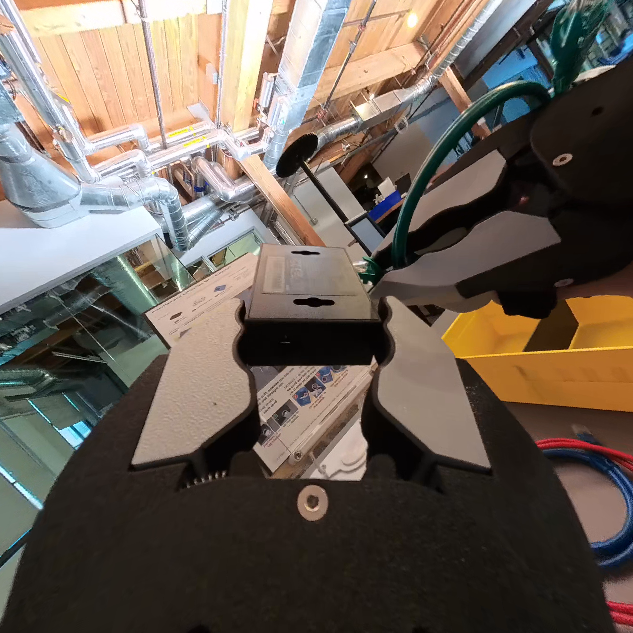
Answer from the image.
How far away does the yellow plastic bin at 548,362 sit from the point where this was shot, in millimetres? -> The yellow plastic bin at 548,362 sits about 325 millimetres away.
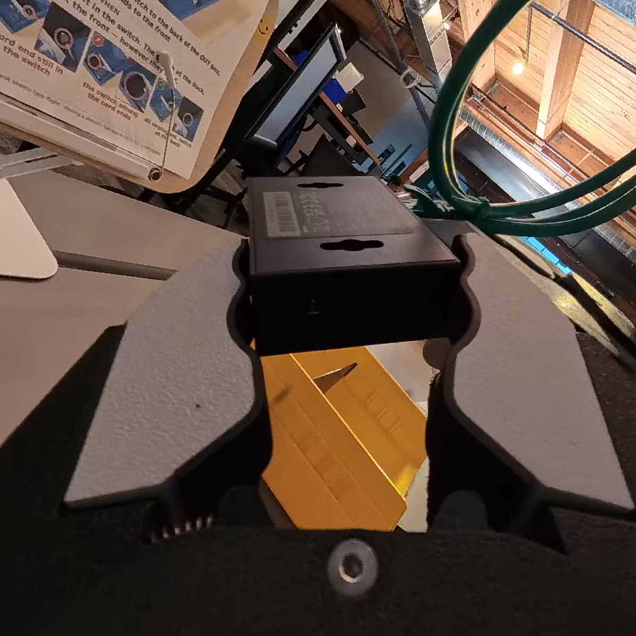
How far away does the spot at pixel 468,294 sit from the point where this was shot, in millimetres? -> The spot at pixel 468,294 sits about 97 millimetres away.
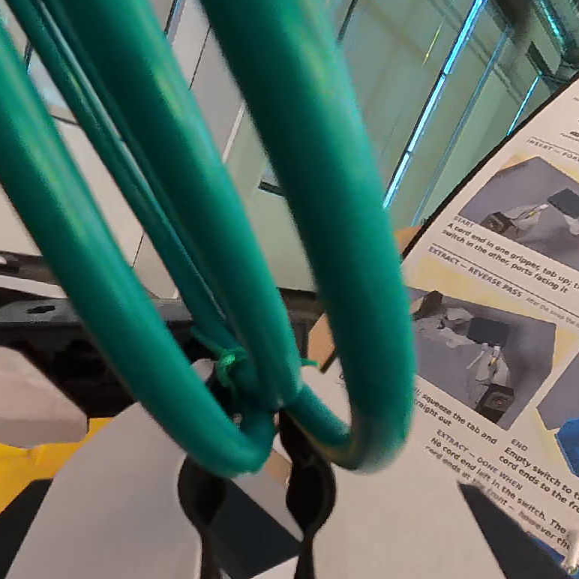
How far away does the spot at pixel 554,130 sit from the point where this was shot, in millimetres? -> The spot at pixel 554,130 sits about 525 millimetres away.
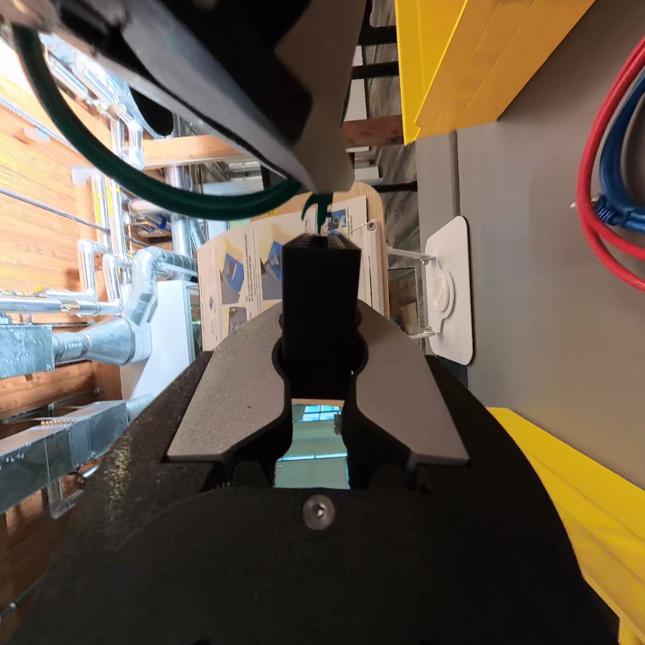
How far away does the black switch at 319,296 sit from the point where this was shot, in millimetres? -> The black switch at 319,296 sits about 83 millimetres away.
